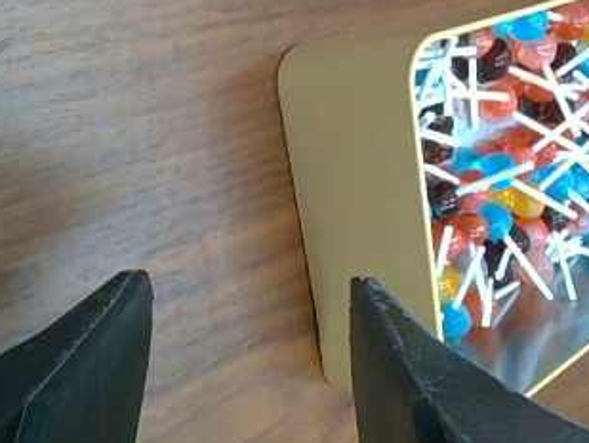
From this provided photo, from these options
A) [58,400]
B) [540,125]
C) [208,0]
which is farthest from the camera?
[540,125]

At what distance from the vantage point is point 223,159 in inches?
8.02

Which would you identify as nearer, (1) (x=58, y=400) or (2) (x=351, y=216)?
(1) (x=58, y=400)

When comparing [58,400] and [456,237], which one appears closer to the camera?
[58,400]

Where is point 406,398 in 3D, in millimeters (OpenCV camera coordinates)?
(13, 20, 87)

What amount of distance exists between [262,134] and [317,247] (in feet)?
0.124

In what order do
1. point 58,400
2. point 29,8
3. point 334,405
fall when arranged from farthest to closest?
point 334,405 → point 29,8 → point 58,400

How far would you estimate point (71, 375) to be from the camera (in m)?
0.093

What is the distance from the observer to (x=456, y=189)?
0.250 meters

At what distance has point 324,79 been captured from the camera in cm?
19.6

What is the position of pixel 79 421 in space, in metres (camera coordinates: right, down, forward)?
(-0.027, 0.025, 0.095)

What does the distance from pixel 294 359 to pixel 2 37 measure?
0.127 metres

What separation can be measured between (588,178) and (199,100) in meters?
0.181

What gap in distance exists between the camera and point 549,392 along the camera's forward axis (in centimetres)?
33.7

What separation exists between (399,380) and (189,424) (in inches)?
5.09

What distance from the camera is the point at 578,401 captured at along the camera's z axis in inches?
14.00

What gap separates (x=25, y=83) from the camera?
16.5 cm

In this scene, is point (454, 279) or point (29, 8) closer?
point (29, 8)

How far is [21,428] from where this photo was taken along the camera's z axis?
0.253ft

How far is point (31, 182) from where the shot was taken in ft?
0.558

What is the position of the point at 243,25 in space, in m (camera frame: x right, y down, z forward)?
(-0.014, -0.054, 0.201)

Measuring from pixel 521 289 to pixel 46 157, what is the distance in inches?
7.18
